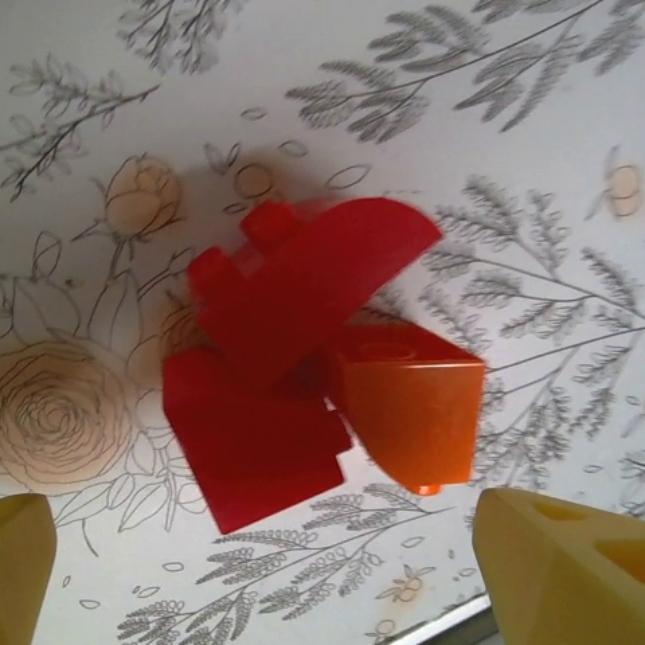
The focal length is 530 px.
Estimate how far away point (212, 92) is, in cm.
11.7
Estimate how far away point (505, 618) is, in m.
0.084
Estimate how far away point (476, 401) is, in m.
0.111
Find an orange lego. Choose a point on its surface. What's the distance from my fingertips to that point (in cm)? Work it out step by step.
Where the fingertips would meet: pixel (264, 514), depth ≈ 9.4 cm
Orange lego: pixel (411, 405), depth ≈ 10.9 cm
Ahead = object depth − fingertip depth = 10.9 − 9.4 = 1.5 cm
Right of the fingertips ≈ 3.1 cm
Down from the fingertips ≈ -1.7 cm
Total distance = √(ahead² + right² + down²) = √(1.5² + 3.1² + (-1.7)²) = 3.8 cm
